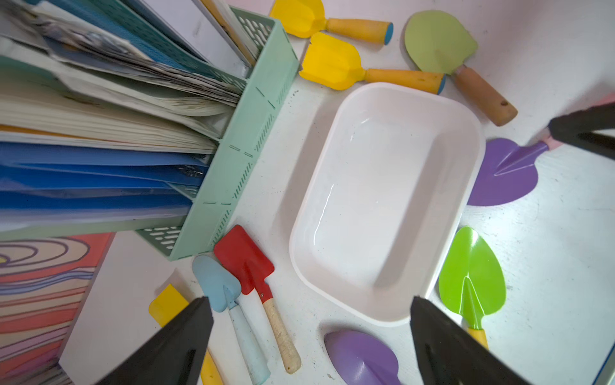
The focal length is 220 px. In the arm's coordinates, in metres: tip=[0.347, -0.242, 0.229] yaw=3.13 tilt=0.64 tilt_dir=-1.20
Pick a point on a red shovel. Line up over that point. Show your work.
Red shovel: pixel (240, 255)
Where the gripper would land: (350, 245)
Error right in the picture ≈ -0.175 m
Error up in the picture ≈ -0.019 m
Picture right, in the arm's axes = (cos(yaw), sin(yaw)) = (cos(3.13), sin(3.13)) = (-1.000, 0.012)
Picture up, in the arm's axes = (-sin(yaw), cos(yaw)) = (-0.012, -1.000)
Move = error right * picture right + error up * picture up = -0.175 * (-1.000, 0.012) + (-0.019) * (-0.012, -1.000) = (0.175, 0.017) m
New position = tip + move = (0.347, -0.242) + (0.175, 0.017) = (0.522, -0.225) m
Length of the move = sqrt(0.175^2 + 0.017^2) = 0.176 m
Lined up to begin with (within 0.02 m)? 0.176 >= 0.02, so no
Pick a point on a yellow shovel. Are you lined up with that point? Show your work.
Yellow shovel: pixel (299, 15)
Where the gripper would land: (350, 245)
Error right in the picture ≈ -0.073 m
Error up in the picture ≈ 0.350 m
Picture right, in the arm's axes = (cos(yaw), sin(yaw)) = (cos(3.13), sin(3.13)) = (-1.000, 0.012)
Picture up, in the arm's axes = (-sin(yaw), cos(yaw)) = (-0.012, -1.000)
Move = error right * picture right + error up * picture up = -0.073 * (-1.000, 0.012) + 0.350 * (-0.012, -1.000) = (0.069, -0.351) m
New position = tip + move = (0.347, -0.242) + (0.069, -0.351) = (0.416, -0.593) m
Length of the move = sqrt(0.069^2 + (-0.351)^2) = 0.358 m
Lined up (within 0.02 m)? 0.358 >= 0.02, so no
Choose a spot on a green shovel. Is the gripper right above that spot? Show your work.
Green shovel: pixel (471, 282)
Where the gripper would land: (350, 245)
Error right in the picture ≈ 0.146 m
Error up in the picture ≈ -0.038 m
Picture right, in the arm's axes = (cos(yaw), sin(yaw)) = (cos(3.13), sin(3.13)) = (-1.000, 0.012)
Picture up, in the arm's axes = (-sin(yaw), cos(yaw)) = (-0.012, -1.000)
Move = error right * picture right + error up * picture up = 0.146 * (-1.000, 0.012) + (-0.038) * (-0.012, -1.000) = (-0.146, 0.040) m
New position = tip + move = (0.347, -0.242) + (-0.146, 0.040) = (0.201, -0.202) m
Length of the move = sqrt((-0.146)^2 + 0.040^2) = 0.151 m
Lined up (within 0.02 m)? 0.151 >= 0.02, so no
